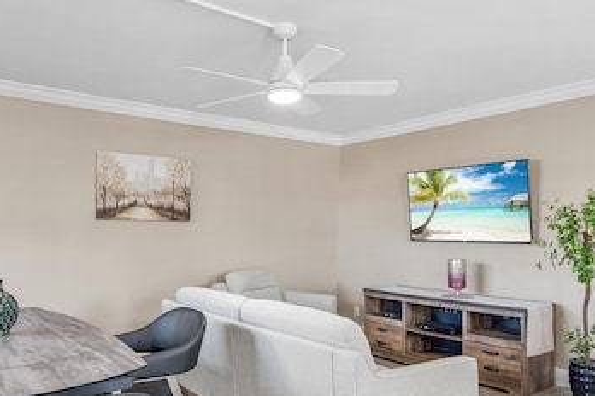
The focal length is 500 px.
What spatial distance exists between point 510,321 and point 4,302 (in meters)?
3.93

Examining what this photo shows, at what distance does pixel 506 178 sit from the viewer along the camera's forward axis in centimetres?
461

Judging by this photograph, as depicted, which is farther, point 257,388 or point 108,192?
point 108,192

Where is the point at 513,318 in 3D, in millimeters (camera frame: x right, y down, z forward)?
(1829, 1036, 4346)

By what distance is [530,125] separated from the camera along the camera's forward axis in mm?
4569

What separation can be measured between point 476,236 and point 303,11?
2987mm

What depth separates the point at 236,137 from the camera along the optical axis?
546 cm

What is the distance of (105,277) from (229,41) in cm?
250

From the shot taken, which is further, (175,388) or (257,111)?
(257,111)

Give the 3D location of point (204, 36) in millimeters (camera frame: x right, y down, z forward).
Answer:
(-578, -980, 3114)

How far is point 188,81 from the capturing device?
13.3 ft

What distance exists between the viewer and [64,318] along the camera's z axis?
115 inches

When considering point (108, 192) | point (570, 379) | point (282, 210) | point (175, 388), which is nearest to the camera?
point (175, 388)

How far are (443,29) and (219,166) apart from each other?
285 centimetres

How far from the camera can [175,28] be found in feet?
9.80

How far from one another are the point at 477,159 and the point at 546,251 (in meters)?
1.07

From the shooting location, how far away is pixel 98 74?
12.6 ft

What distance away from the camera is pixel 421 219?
5311 millimetres

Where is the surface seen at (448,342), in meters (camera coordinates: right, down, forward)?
(1.44, 1.40, 4.86)

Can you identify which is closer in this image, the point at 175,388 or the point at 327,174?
the point at 175,388

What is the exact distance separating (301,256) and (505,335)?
245 cm

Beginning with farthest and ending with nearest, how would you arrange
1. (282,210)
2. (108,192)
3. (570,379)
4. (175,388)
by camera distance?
(282,210) → (108,192) → (570,379) → (175,388)

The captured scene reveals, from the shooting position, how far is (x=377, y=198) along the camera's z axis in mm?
5902
